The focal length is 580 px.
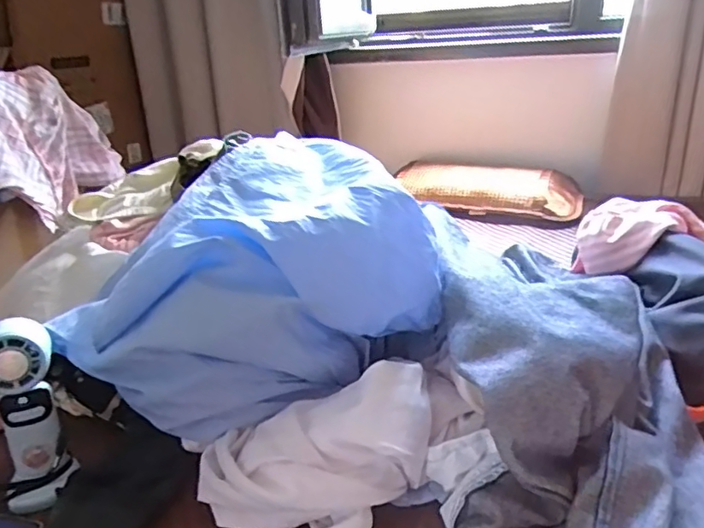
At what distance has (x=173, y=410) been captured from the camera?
0.550 meters

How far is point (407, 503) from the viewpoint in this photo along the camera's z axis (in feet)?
1.696

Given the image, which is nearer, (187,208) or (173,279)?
(173,279)

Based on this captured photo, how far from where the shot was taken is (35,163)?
0.877 m

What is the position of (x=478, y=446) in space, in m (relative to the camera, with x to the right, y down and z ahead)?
(0.106, 0.154, 0.488)

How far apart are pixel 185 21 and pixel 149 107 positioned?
9.86 inches

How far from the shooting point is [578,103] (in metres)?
1.462

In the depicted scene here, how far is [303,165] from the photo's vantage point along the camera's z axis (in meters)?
0.670

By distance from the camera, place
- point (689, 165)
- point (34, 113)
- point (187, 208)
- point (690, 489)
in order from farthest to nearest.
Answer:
point (689, 165)
point (34, 113)
point (187, 208)
point (690, 489)

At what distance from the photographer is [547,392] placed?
1.437 ft

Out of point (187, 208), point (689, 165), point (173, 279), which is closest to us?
point (173, 279)

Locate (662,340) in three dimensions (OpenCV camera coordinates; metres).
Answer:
(0.319, 0.079, 0.595)

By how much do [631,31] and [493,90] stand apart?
403 millimetres

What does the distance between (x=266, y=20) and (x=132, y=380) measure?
1.060 metres

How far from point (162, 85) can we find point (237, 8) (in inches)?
11.47

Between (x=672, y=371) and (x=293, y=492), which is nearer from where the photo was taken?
(x=293, y=492)

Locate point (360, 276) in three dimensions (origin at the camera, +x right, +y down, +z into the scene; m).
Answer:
(0.007, 0.011, 0.520)

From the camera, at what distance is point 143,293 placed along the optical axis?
21.91 inches

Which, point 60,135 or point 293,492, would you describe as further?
point 60,135

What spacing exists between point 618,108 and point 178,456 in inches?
43.86

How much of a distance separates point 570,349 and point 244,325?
0.275 metres

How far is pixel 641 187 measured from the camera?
1.267 meters

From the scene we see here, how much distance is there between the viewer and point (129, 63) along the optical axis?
146.8cm
